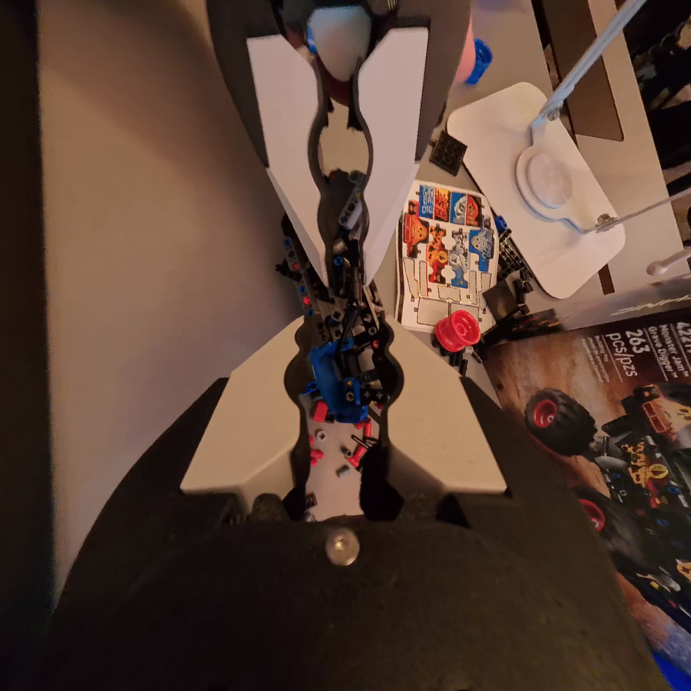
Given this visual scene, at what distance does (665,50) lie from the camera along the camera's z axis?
1.329 meters

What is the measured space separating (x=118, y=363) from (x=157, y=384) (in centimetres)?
2.6

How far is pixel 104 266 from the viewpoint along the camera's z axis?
190mm

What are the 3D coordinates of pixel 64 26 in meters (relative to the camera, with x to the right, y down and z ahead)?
(-0.198, -0.224, 0.204)

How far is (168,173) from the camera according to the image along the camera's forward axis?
211 mm

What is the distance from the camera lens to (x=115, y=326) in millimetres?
187

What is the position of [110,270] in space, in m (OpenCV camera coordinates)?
(-0.155, -0.049, 0.191)

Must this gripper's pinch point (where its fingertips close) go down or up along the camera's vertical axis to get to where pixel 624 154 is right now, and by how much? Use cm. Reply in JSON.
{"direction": "up", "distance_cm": 23.7}

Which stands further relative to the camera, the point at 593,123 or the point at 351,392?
the point at 593,123

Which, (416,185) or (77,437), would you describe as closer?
(77,437)

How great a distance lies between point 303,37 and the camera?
11.6cm

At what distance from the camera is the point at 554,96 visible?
29.6cm

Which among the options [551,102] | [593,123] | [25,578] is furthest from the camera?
[593,123]

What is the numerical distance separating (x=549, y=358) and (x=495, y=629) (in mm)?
210

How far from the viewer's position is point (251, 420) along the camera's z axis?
7.7 centimetres

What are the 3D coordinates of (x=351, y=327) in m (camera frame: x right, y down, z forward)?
(0.003, -0.010, 0.158)

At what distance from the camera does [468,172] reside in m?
0.298

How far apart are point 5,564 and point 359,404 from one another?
0.192 meters

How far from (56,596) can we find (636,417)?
0.344 metres

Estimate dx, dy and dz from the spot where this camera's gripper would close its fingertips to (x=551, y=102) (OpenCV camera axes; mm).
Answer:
(213, -238, 149)

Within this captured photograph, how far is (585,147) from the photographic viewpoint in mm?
359

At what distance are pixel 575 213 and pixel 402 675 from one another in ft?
1.395

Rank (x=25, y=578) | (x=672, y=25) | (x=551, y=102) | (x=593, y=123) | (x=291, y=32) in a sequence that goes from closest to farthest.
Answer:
(x=291, y=32), (x=25, y=578), (x=551, y=102), (x=593, y=123), (x=672, y=25)

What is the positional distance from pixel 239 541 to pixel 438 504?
0.042 m

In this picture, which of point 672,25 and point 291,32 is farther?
point 672,25

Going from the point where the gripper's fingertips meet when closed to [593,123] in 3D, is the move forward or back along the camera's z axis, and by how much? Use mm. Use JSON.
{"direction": "forward", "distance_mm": 219}

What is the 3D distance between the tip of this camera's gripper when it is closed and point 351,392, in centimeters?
4.3
